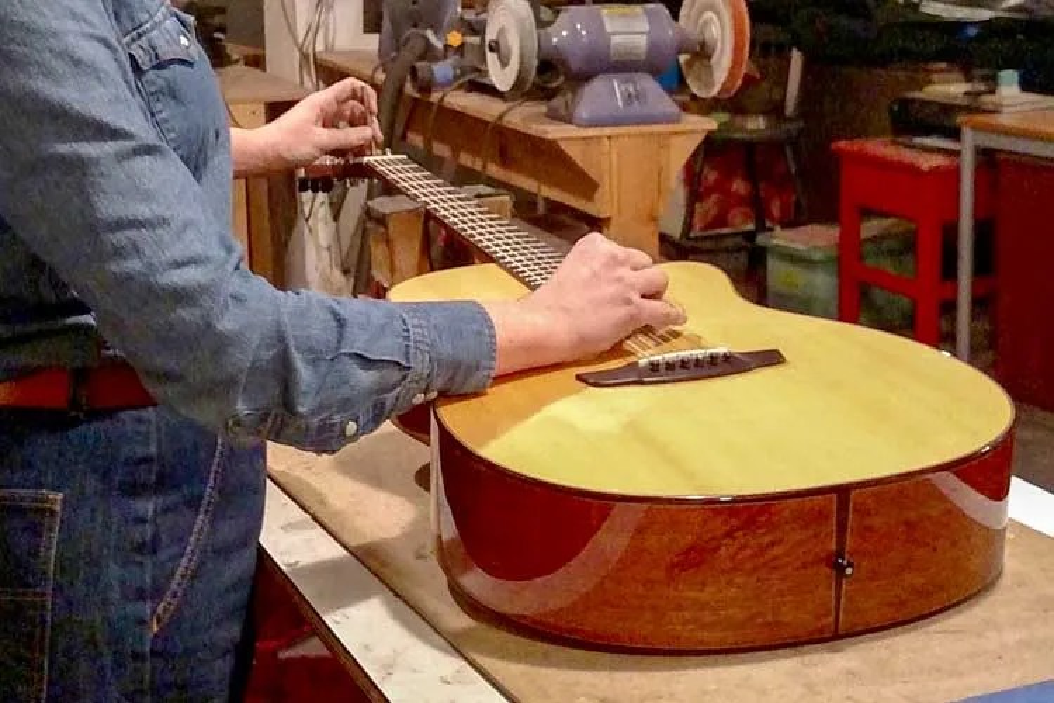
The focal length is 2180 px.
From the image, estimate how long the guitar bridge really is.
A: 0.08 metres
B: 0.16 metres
B: 0.16 metres
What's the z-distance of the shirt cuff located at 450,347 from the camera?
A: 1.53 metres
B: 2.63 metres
A: 1.53 metres
